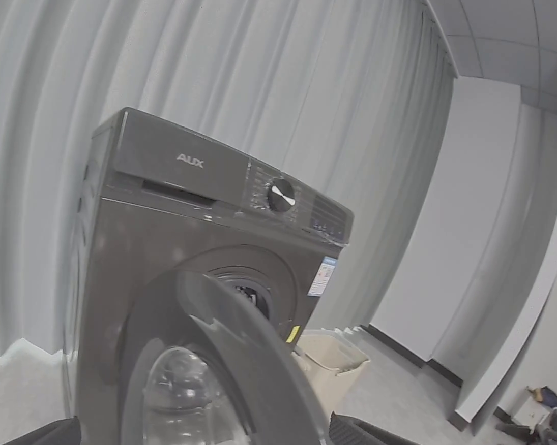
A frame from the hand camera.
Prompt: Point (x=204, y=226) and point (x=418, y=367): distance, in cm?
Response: 280.2 cm

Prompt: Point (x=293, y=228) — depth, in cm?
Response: 55.6 cm

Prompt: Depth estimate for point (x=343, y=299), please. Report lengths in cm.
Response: 208.1 cm

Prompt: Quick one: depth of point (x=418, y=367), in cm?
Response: 232.1 cm

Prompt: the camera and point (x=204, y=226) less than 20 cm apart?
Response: no

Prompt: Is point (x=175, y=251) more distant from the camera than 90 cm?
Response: no

